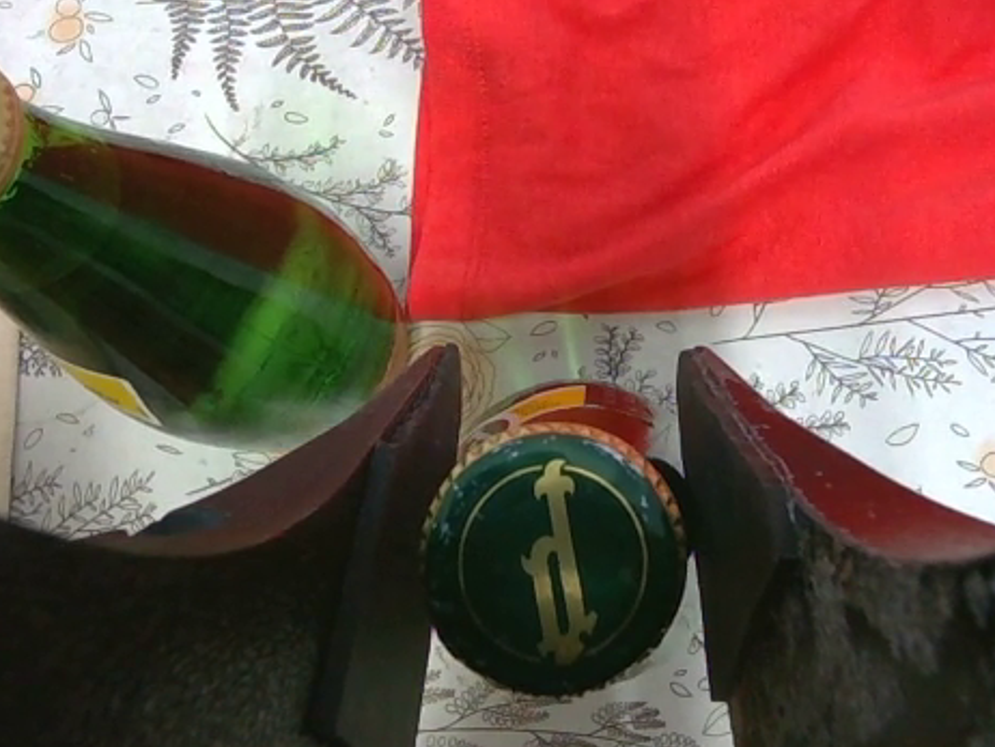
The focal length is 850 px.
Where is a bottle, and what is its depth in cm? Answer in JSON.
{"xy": [186, 285], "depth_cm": 15.6}
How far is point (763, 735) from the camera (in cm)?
9.1
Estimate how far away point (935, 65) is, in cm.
28.8
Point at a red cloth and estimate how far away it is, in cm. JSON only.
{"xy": [793, 18], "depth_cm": 28.5}
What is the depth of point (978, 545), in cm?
6.8
